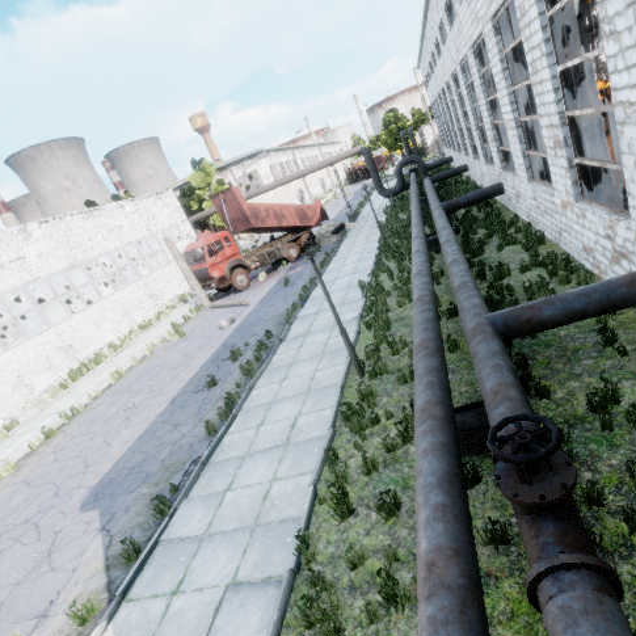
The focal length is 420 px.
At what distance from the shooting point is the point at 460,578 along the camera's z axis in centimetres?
357

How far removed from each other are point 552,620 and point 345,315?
1192 cm

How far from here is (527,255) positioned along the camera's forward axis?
12498mm

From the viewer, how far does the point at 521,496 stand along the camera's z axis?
3701 mm

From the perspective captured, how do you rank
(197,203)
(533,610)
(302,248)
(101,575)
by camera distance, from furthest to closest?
(197,203) → (302,248) → (101,575) → (533,610)

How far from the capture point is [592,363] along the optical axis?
7.10 m

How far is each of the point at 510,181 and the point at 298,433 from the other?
14.0m

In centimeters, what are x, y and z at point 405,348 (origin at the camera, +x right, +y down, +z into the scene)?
(230, 77, 1064)

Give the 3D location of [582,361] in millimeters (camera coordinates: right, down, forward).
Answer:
(4863, 791, 7269)

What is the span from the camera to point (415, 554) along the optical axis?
5379 millimetres

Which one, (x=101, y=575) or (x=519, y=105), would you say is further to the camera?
(x=519, y=105)

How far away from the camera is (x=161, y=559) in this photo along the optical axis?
7.45m

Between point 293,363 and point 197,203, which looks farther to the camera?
point 197,203

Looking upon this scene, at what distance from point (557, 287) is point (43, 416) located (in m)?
20.1

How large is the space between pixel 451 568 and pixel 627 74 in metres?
7.21

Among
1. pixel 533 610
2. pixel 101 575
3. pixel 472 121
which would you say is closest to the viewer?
pixel 533 610

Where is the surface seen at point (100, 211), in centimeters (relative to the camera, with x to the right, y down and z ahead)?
(-1401, -694, 2872)

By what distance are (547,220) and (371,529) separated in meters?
11.4

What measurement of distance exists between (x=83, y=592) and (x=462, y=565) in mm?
6973

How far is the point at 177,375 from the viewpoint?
16.4 metres

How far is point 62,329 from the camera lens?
23689 millimetres

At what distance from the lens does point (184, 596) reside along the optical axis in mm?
6470

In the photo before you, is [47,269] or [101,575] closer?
[101,575]
